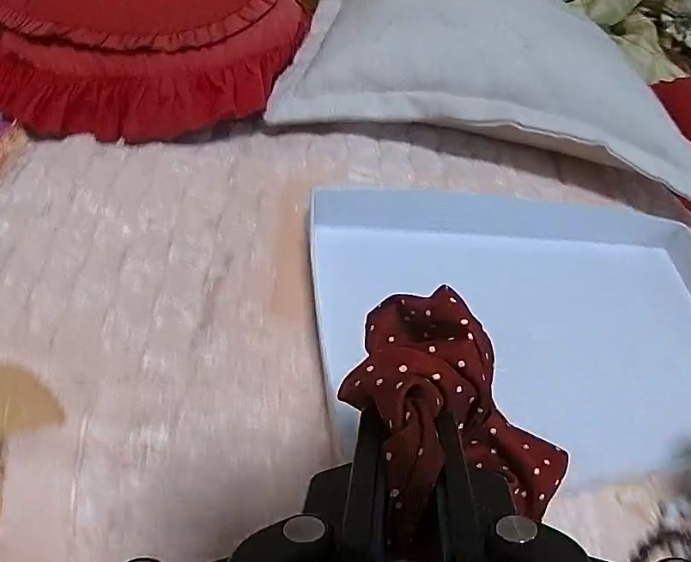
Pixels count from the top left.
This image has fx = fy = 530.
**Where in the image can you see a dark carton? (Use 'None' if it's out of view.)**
None

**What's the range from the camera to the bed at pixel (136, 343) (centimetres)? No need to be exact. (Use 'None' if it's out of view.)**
28 cm

